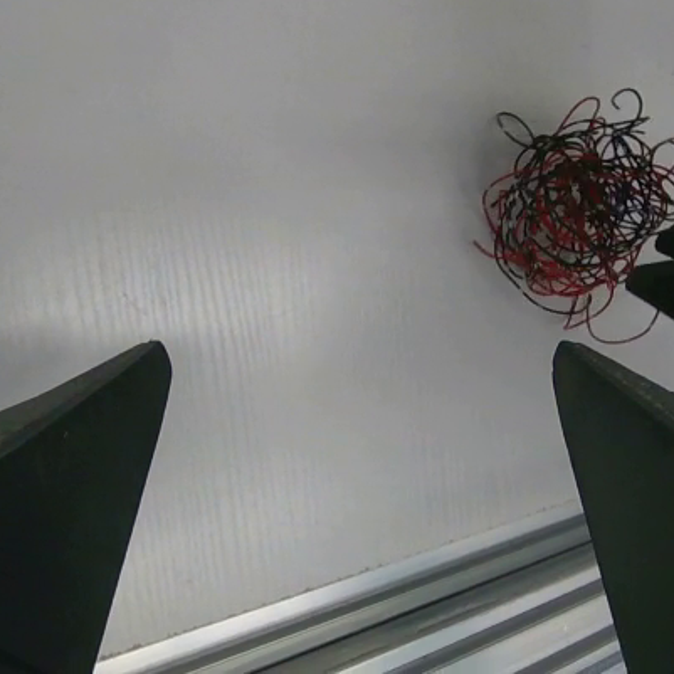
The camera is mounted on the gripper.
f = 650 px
<question>how far left-right is the ball relative to the hand
I need it in cm. Leave out the unit. Count right as positive.</question>
<answer>13.2</answer>
<question>how far do the fingers have to go forward to get to the ball
I need it in cm. Leave out the unit.</question>
<answer>17.0</answer>
